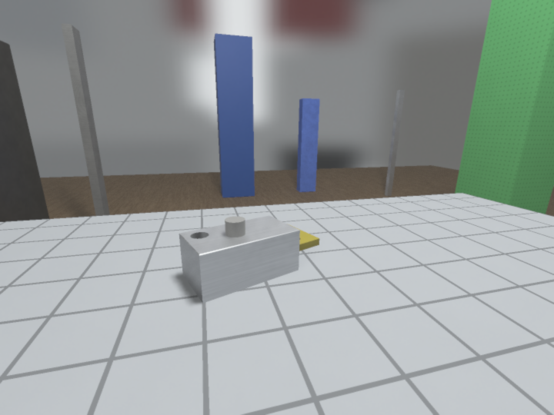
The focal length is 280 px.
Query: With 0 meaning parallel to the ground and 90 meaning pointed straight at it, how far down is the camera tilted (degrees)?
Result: Approximately 16°
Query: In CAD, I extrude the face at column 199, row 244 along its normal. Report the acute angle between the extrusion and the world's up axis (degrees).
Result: Approximately 0°
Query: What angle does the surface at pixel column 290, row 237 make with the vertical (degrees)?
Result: Approximately 1°
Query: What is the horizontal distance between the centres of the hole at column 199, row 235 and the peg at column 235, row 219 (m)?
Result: Approximately 0.03 meters
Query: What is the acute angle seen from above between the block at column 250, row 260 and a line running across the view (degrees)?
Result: Approximately 34°
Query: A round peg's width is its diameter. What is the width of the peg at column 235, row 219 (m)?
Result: Approximately 0.02 meters
